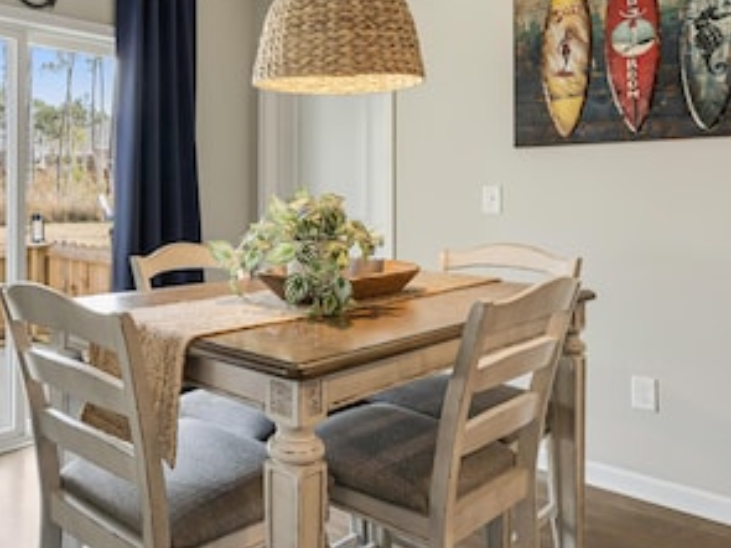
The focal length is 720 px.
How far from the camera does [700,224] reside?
299cm

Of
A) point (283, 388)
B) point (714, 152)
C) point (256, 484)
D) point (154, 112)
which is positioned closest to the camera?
point (283, 388)

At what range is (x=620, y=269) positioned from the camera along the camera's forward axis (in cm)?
316

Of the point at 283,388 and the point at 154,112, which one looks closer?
the point at 283,388

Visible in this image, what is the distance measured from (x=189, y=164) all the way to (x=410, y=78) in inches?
83.3

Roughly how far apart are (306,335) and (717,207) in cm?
199

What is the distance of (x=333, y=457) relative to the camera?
1733 mm

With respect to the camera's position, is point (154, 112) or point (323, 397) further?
point (154, 112)

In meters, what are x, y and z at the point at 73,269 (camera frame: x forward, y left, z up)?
(3.44, 1.47, 0.02)

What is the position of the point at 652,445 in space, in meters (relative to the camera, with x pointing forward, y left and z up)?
(3.16, -1.05, -0.63)

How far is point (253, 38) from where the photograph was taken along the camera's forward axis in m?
4.27

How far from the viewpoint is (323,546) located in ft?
4.75

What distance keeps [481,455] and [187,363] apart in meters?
0.73

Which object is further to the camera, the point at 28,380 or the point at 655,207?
the point at 655,207

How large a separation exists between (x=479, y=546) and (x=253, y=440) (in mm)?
1086

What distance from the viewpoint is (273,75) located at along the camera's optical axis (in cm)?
184

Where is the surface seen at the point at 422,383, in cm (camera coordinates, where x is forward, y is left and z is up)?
(235, -15, -32)

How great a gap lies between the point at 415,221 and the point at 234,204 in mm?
1165

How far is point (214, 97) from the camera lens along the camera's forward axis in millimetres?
4015

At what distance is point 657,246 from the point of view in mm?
3079

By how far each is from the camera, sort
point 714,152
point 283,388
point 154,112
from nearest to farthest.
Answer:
point 283,388
point 714,152
point 154,112

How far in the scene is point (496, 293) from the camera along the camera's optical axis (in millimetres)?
2250

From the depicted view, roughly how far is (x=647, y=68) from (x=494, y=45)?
66 centimetres
